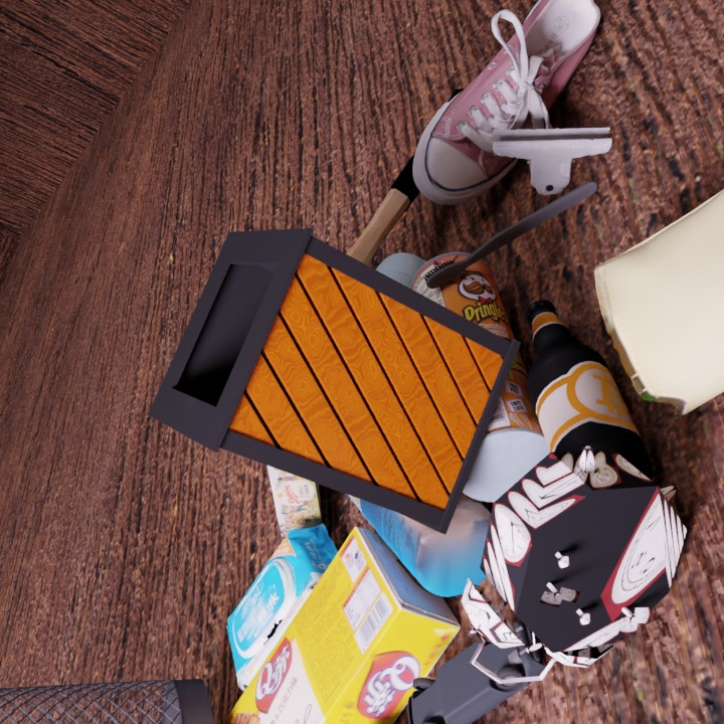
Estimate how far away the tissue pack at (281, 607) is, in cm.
80.6
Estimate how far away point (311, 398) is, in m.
0.564
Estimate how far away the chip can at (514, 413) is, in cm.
73.3
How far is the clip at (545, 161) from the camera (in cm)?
79.3
